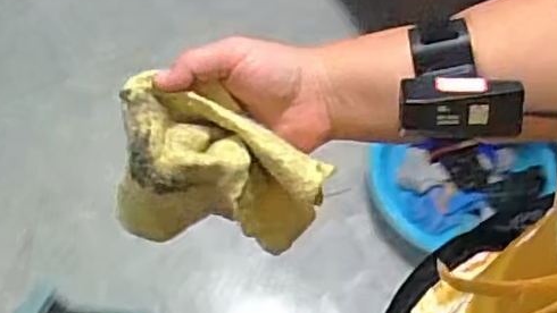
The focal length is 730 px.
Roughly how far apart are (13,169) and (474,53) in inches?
50.84

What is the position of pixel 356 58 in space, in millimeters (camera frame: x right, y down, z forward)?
(50, -63, 461)

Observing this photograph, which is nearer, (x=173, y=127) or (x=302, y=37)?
(x=173, y=127)

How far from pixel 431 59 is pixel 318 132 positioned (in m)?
0.09

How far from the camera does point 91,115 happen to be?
1622mm

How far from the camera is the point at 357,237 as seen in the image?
4.773ft

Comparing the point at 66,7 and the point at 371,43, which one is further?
the point at 66,7

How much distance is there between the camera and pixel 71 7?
5.403 feet

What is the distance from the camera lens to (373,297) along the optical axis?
4.796ft

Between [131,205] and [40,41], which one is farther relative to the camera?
[40,41]

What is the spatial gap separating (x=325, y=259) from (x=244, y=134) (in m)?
1.02

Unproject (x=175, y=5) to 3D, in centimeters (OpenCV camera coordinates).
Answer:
(-24.2, -35.8, 172.7)

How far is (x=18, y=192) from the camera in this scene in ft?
5.01

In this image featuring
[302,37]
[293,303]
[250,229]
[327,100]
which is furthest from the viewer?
[302,37]

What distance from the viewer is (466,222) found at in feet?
4.61

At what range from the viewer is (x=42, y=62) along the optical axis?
1601mm

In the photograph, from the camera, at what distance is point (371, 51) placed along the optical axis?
462 mm

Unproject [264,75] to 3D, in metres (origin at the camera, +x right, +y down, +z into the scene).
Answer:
(-0.009, -0.051, 0.455)

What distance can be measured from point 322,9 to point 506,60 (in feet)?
4.42

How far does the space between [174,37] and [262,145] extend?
1307 mm

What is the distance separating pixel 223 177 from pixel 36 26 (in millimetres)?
1275

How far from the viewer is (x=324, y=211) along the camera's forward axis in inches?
55.73

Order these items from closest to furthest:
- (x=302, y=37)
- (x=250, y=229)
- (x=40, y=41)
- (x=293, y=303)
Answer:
(x=250, y=229) → (x=293, y=303) → (x=40, y=41) → (x=302, y=37)
